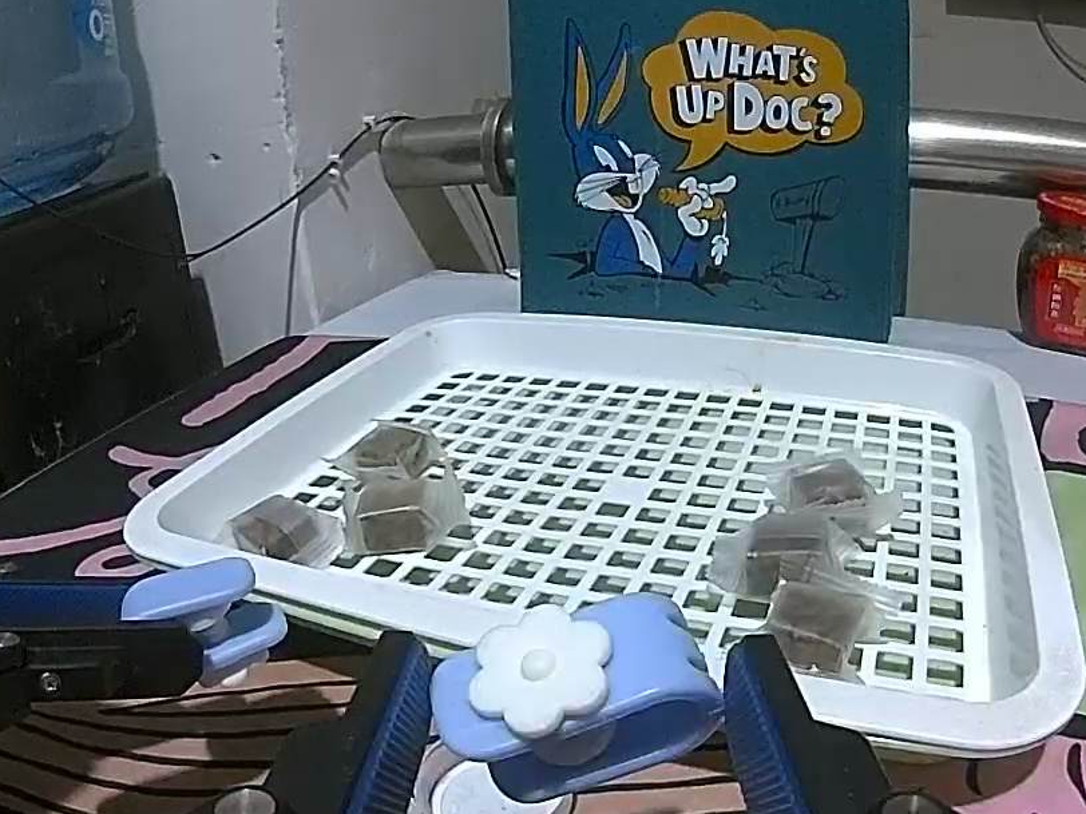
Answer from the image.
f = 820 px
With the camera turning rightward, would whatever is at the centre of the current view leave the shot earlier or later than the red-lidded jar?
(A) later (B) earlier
B
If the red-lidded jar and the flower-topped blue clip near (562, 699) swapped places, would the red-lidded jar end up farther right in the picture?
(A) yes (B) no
B
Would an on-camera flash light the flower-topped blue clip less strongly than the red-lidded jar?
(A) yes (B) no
B
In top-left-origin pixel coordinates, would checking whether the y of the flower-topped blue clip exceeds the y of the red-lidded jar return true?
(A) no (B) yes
B
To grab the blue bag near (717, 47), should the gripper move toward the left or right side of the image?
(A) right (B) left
A
